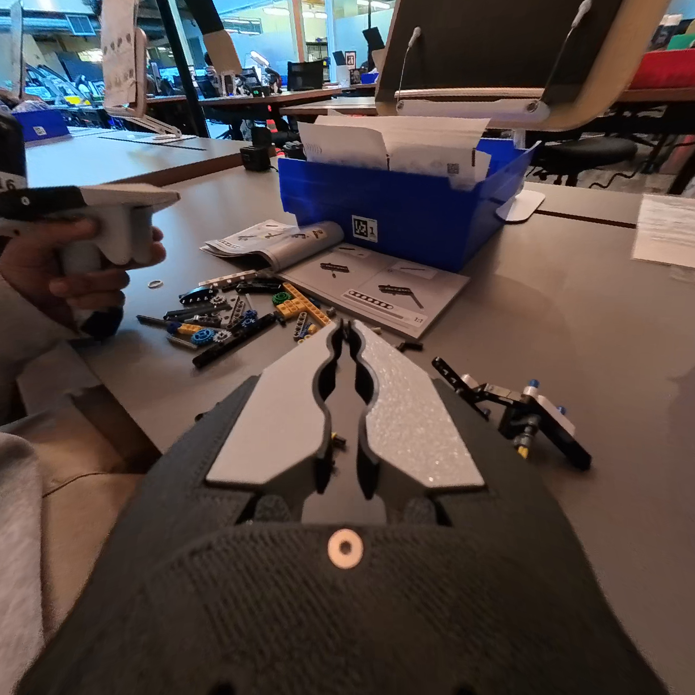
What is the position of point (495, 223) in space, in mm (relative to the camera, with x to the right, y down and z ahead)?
(196, -165, 388)

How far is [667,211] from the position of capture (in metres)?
0.442

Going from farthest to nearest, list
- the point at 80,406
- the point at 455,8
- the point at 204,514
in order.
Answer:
1. the point at 455,8
2. the point at 80,406
3. the point at 204,514

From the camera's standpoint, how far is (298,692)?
0.120 feet

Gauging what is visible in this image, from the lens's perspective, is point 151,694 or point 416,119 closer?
point 151,694

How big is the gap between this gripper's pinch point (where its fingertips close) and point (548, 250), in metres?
0.363

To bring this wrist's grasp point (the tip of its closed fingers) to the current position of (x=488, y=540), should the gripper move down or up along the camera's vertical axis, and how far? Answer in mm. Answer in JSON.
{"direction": "down", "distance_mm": 51}

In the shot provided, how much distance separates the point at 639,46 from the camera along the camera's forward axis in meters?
0.295

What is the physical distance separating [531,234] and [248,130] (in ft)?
11.589

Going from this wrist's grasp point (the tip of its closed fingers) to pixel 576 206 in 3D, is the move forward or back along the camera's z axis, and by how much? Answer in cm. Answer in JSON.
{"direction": "forward", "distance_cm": 32.9}

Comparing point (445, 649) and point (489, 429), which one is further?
point (489, 429)

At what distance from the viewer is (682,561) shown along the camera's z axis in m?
0.141

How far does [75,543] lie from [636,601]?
290 millimetres

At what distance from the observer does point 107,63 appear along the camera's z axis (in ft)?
3.434

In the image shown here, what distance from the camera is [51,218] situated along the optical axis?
0.761 feet

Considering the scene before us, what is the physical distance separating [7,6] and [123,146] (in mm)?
5425

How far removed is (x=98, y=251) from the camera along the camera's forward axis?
0.866 feet

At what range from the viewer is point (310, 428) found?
7.7cm

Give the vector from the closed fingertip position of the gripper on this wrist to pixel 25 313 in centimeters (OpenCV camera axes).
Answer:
(-27.6, -1.5, 9.7)

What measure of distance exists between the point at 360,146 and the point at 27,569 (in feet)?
1.349

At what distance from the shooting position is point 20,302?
0.803 feet

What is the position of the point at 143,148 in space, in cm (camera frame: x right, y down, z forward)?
(-69.9, -68.2, 100.1)

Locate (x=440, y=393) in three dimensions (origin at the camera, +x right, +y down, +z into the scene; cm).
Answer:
(2.8, 1.4, 8.9)

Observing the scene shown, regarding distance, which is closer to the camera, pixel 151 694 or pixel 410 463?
pixel 151 694

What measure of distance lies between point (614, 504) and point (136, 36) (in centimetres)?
152.4

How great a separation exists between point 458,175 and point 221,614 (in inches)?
13.45

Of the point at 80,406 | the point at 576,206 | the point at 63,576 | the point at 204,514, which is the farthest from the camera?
the point at 576,206
